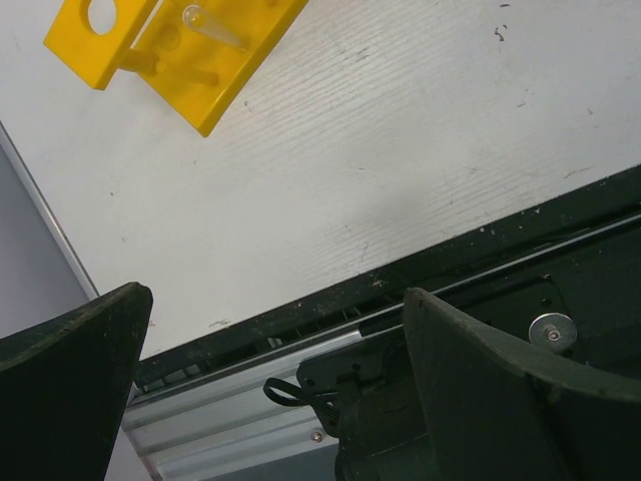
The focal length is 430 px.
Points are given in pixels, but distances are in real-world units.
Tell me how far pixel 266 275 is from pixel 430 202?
0.134 metres

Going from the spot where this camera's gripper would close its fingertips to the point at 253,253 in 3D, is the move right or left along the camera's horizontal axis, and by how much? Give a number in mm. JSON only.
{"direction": "left", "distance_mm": 37}

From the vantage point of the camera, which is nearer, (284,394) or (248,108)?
(248,108)

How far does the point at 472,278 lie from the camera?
0.322 metres

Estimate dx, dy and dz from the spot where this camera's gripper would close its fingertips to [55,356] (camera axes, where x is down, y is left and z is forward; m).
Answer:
(0.006, 0.040, -0.062)

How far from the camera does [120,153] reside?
0.336 metres

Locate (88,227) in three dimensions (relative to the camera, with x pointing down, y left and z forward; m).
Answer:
(-0.011, 0.200, 0.359)

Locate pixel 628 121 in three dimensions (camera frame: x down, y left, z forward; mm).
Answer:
(-72, -185, 274)

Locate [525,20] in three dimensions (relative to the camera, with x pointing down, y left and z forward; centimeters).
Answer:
(-13.2, -12.2, 26.9)

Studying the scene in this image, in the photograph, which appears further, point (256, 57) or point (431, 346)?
point (256, 57)

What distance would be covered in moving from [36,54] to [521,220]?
38.8 centimetres

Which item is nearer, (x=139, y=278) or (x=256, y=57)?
(x=256, y=57)

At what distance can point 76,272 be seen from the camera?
1.285ft

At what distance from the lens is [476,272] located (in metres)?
0.324

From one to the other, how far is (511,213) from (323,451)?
0.812ft

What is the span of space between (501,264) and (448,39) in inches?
6.13

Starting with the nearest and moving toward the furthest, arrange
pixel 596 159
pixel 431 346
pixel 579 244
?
1. pixel 431 346
2. pixel 596 159
3. pixel 579 244

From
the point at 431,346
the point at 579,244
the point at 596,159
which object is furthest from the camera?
the point at 579,244

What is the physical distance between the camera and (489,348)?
0.300ft

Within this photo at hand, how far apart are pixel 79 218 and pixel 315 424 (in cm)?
26.9

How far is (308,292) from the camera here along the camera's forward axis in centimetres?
33.9

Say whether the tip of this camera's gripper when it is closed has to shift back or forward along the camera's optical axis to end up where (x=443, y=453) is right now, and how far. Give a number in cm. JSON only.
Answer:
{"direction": "back", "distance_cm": 3.7}

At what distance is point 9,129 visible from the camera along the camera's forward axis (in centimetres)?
34.8

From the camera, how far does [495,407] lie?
3.32 inches

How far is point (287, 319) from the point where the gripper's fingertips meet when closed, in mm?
209

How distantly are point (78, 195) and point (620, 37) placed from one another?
397mm

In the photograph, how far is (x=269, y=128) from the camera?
12.24 inches
